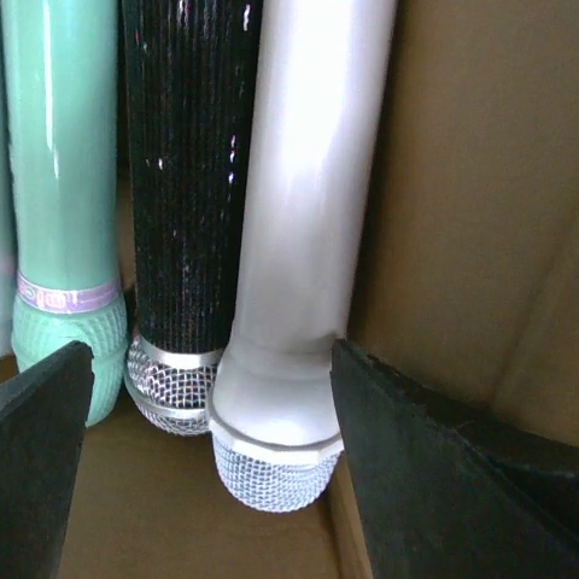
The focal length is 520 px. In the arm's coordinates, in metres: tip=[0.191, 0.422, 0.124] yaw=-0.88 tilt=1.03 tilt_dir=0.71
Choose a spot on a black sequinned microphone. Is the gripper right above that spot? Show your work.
Black sequinned microphone: at (192, 36)
Where the gripper would land: (213, 353)
Error right in the picture: about -0.003 m
Error up in the picture: about 0.074 m
Picture right, in the arm's axes = (cos(yaw), sin(yaw)) = (cos(-0.88), sin(-0.88)) = (0.637, -0.771)
Picture up, in the arm's axes = (-sin(yaw), cos(yaw)) = (0.771, 0.637)
Move = error right * picture right + error up * picture up = -0.003 * (0.637, -0.771) + 0.074 * (0.771, 0.637) = (0.055, 0.049) m
Goal = tip + move = (0.191, 0.422) + (0.055, 0.049) = (0.246, 0.471) m
Distance to move = sqrt(0.055^2 + 0.049^2) = 0.074 m
Lined up (within 0.02 m)? 0.074 >= 0.02, so no
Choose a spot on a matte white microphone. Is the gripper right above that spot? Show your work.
Matte white microphone: at (278, 443)
Where the gripper would land: (213, 353)
Error right in the picture: about 0.020 m
Error up in the picture: about -0.026 m
Picture right, in the arm's axes = (cos(yaw), sin(yaw)) = (cos(-0.88), sin(-0.88)) = (0.637, -0.771)
Picture up, in the arm's axes = (-sin(yaw), cos(yaw)) = (0.771, 0.637)
Move = error right * picture right + error up * picture up = 0.020 * (0.637, -0.771) + (-0.026) * (0.771, 0.637) = (-0.007, -0.032) m
Goal = tip + move = (0.191, 0.422) + (-0.007, -0.032) = (0.184, 0.390) m
Distance to move = sqrt((-0.007)^2 + (-0.032)^2) = 0.033 m
Lined up (within 0.02 m)? 0.033 >= 0.02, so no
